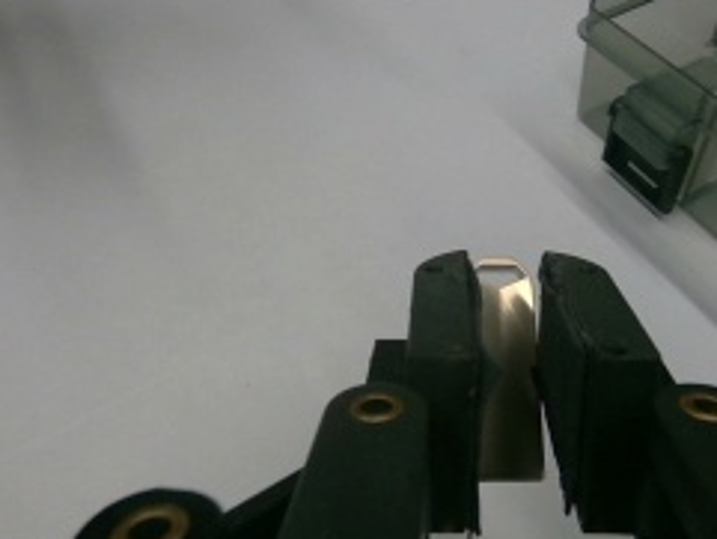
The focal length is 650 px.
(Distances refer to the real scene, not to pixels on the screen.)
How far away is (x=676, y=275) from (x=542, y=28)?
0.12m

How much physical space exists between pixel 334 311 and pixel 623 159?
94mm

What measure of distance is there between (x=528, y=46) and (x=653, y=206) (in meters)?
0.09

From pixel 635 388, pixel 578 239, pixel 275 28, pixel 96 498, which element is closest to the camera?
pixel 635 388

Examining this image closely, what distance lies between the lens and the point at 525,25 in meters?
0.24

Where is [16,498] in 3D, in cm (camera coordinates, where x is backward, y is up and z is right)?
(-15.7, -5.2, -7.6)

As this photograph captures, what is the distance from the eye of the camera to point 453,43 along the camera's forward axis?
238mm

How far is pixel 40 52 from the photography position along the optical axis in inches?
10.39

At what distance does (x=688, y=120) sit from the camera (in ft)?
0.50

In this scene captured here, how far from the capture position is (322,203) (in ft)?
0.65

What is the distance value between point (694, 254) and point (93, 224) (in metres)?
0.17

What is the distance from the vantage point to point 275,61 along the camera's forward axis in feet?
0.80

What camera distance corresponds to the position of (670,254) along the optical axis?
0.17 metres

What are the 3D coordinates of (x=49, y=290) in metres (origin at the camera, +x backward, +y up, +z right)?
(-0.192, -0.006, -0.085)

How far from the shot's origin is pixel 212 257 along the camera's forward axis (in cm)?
19.2

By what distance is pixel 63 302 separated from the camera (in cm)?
18.9

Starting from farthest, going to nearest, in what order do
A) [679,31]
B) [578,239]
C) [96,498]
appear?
[679,31], [578,239], [96,498]

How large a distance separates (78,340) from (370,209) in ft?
0.28

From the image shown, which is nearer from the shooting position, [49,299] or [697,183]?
[697,183]

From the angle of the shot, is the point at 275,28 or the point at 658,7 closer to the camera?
the point at 658,7

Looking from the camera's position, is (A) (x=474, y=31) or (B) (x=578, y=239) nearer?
(B) (x=578, y=239)

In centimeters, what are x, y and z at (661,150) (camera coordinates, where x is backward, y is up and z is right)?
(-16.0, 3.1, 8.0)

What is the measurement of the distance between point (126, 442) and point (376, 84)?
0.458 ft
